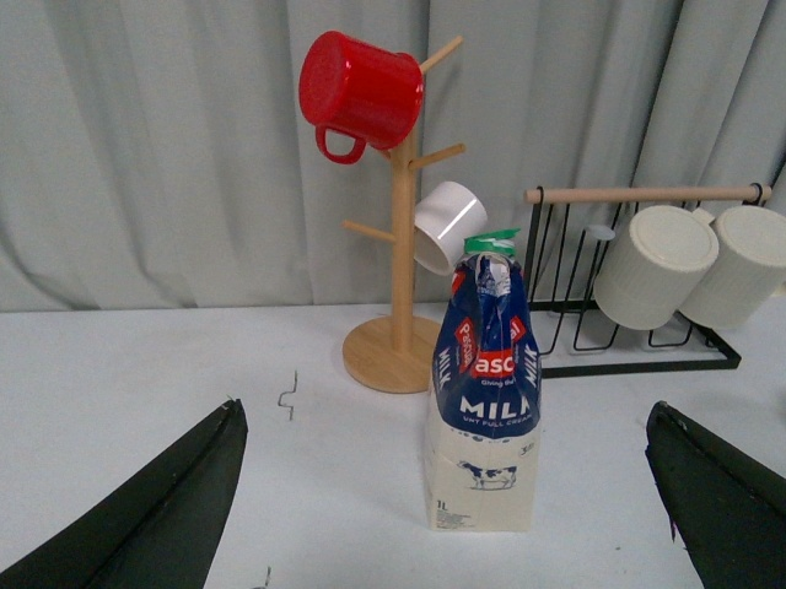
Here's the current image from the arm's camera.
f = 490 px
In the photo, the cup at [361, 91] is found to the left of the gripper.
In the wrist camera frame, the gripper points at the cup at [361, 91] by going up.
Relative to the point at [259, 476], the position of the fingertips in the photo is higher.
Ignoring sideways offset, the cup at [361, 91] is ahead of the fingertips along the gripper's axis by 28.4 cm.
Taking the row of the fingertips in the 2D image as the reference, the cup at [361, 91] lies above it.
